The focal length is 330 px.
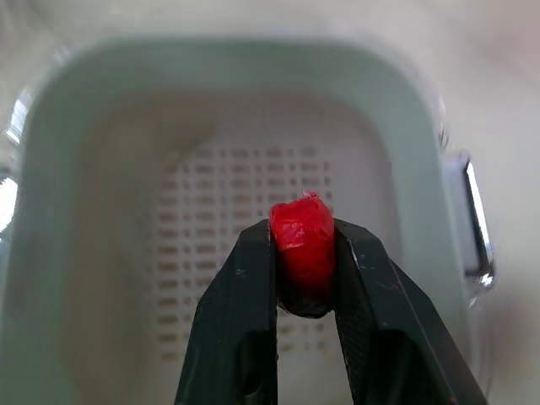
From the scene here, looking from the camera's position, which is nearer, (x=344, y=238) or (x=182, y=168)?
(x=344, y=238)

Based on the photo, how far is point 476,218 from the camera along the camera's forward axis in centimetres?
12.0

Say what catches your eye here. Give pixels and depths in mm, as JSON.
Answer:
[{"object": "single cherry", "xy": [301, 253], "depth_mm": 76}, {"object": "colander floor", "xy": [202, 219], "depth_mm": 161}]

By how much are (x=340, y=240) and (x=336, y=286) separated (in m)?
0.011

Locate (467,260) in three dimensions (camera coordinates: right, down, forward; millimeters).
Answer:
(70, 20, 115)

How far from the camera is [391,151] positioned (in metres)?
0.142

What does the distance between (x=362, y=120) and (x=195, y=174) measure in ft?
0.277

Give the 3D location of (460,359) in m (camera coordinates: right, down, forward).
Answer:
(0.032, 0.027, 0.055)

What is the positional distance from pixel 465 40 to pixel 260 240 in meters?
0.232

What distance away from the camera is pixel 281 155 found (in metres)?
0.167

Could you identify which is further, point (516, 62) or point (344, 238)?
point (516, 62)

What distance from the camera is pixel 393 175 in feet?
0.462

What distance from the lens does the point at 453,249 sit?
116 mm

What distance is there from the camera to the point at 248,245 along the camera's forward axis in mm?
75

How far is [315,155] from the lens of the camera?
166 millimetres

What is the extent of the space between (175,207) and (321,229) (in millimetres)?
102

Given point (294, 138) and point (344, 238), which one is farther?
point (294, 138)

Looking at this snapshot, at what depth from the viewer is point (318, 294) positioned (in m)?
0.078
